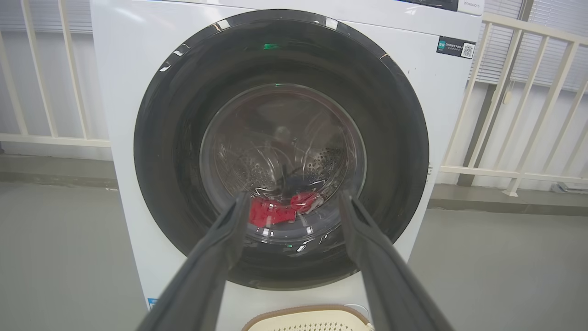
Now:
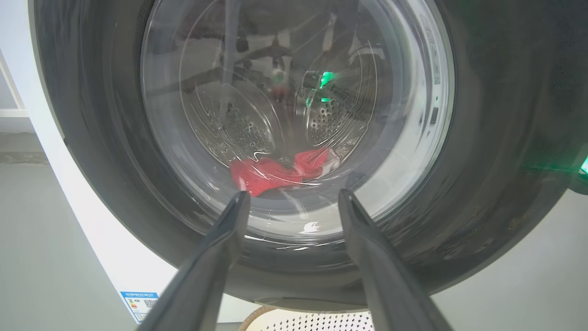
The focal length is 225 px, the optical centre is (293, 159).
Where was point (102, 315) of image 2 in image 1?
[118, 320]
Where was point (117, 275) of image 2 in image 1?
[145, 282]
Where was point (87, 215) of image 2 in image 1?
[135, 232]
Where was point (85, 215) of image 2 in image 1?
[134, 231]
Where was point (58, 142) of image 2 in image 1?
[129, 179]
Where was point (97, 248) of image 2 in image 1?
[135, 258]
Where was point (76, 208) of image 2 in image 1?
[128, 226]
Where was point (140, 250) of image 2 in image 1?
[169, 262]
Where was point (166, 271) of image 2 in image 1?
hidden
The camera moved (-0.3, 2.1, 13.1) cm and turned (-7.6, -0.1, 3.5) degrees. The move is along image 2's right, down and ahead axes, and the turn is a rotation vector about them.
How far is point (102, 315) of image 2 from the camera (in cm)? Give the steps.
Same point in image 1: (118, 320)
Lens distortion: too large to triangulate
Estimated depth ≈ 45.6 cm
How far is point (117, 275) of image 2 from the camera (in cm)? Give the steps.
Same point in image 1: (145, 282)
Lens distortion: too large to triangulate
Estimated depth ≈ 35.9 cm
